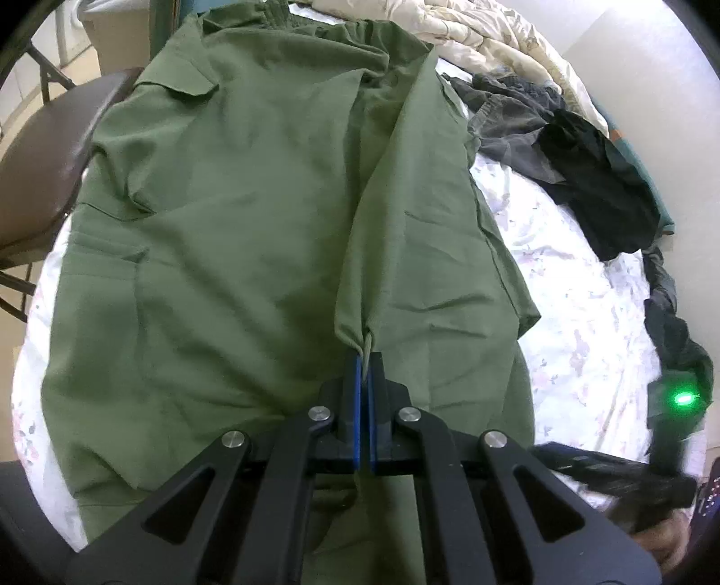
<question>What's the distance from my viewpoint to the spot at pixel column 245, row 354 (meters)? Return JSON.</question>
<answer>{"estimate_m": 0.149}</answer>
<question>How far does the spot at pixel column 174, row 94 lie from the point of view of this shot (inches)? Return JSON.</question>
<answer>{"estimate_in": 6.2}</answer>
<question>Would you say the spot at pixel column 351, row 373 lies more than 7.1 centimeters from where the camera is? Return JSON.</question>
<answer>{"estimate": true}</answer>
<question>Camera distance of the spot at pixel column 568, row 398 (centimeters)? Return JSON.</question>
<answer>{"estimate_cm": 24.7}</answer>
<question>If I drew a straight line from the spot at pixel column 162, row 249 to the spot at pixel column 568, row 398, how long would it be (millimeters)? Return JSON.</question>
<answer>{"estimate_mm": 425}</answer>
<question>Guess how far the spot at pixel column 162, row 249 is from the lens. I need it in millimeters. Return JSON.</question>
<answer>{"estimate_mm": 147}</answer>
